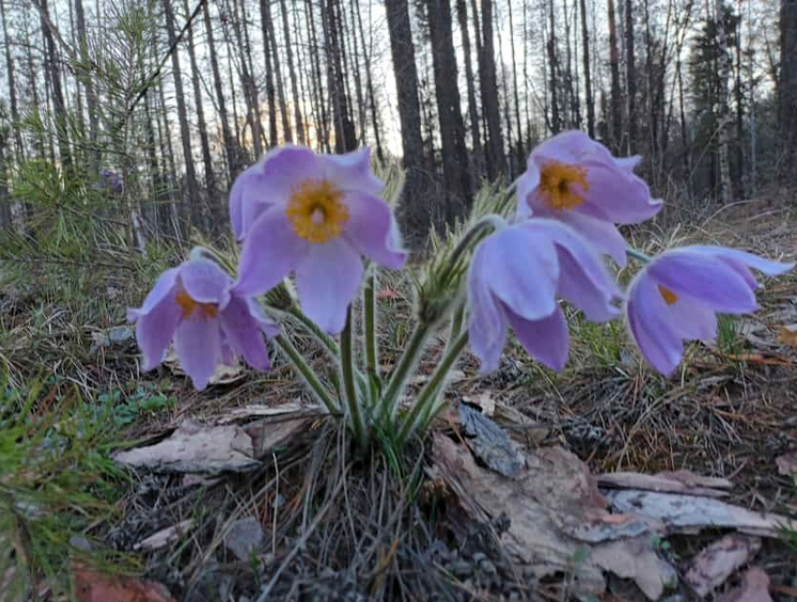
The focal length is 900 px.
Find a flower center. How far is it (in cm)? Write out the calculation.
Pixel: (317, 211)
Endpoints: (304, 181), (330, 239)
Size in pixels = √((330 − 304)² + (239 − 181)²) = 64 px
Real size ≈ 2.1 cm
Distance = focal length × real size / size in pixels = 900 × 2.1 / 64 = 29.5 cm
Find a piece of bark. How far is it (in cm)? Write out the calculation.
Pixel: (196, 450)
Endpoints: (113, 458), (252, 446)
Size in pixels = √((252 − 113)² + (458 − 446)²) = 140 px
Real size ≈ 5.6 cm
Distance = focal length × real size / size in pixels = 900 × 5.6 / 140 = 36.0 cm
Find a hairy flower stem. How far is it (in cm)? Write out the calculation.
Pixel: (352, 384)
Endpoints: (350, 306), (361, 448)
Size in pixels = √((361 − 350)² + (448 − 306)²) = 142 px
Real size ≈ 5.2 cm
Distance = focal length × real size / size in pixels = 900 × 5.2 / 142 = 33.0 cm
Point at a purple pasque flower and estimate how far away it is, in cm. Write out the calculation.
Pixel: (312, 229)
Endpoints: (265, 158), (355, 293)
Size in pixels = √((355 − 265)² + (293 − 158)²) = 162 px
Real size ≈ 5.2 cm
Distance = focal length × real size / size in pixels = 900 × 5.2 / 162 = 28.9 cm
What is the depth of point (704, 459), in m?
0.38
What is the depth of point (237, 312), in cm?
29.9
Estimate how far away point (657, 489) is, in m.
0.34
